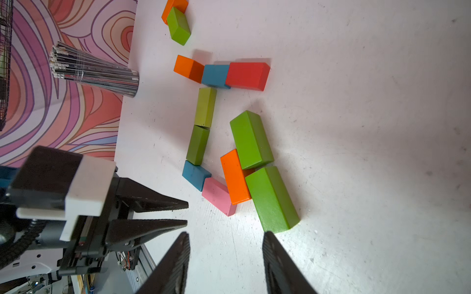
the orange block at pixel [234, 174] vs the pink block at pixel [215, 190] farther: The pink block
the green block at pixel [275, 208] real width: 3.8 cm
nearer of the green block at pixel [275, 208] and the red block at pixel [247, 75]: The green block
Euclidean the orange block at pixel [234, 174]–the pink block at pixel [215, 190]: 5.6 cm
